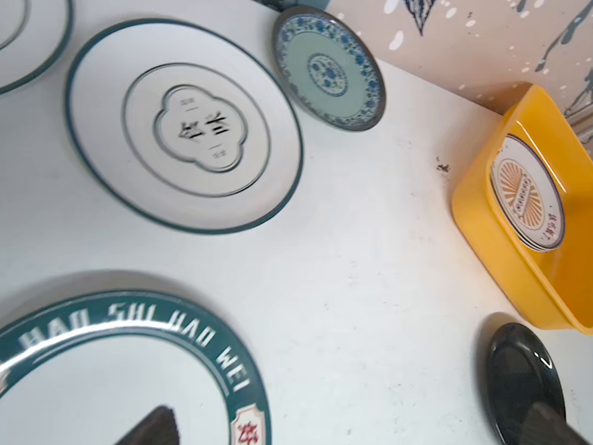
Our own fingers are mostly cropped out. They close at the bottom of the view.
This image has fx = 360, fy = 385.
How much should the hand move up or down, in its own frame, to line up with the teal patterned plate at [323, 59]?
Move 5.1 cm up.
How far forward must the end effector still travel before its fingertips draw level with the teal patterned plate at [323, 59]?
Roughly 39.4 cm ahead of the tips.
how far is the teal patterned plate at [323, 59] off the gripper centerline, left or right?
Something like 2.3 cm to the left.
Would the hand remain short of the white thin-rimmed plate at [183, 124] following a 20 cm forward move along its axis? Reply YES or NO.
YES
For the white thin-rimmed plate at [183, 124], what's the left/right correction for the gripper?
13.0 cm to the left, approximately.
